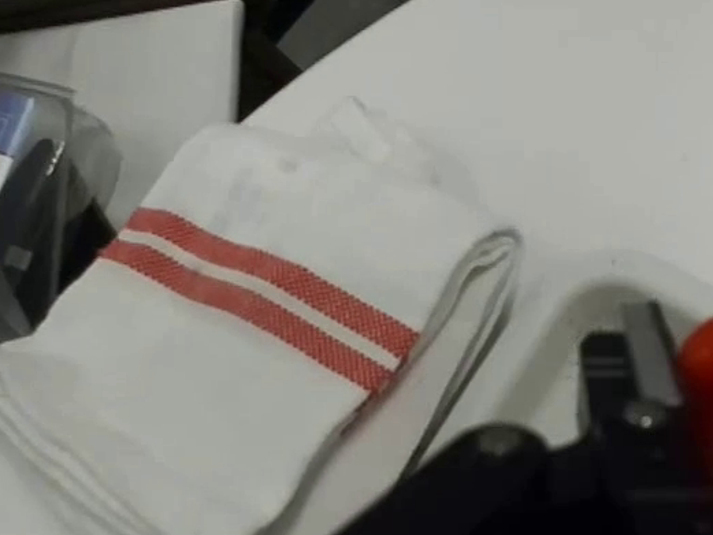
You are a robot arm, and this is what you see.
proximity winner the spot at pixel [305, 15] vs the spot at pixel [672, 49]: the spot at pixel [672, 49]
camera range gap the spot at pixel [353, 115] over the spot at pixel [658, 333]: 9.2 inches
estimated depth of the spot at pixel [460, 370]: 12.7 inches
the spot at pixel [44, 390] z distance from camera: 14.0 inches
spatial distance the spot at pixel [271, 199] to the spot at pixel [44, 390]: 3.8 inches
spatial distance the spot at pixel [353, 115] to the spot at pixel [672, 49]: 4.9 inches
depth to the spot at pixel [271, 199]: 14.2 inches
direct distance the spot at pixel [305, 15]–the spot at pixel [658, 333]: 54.9 inches
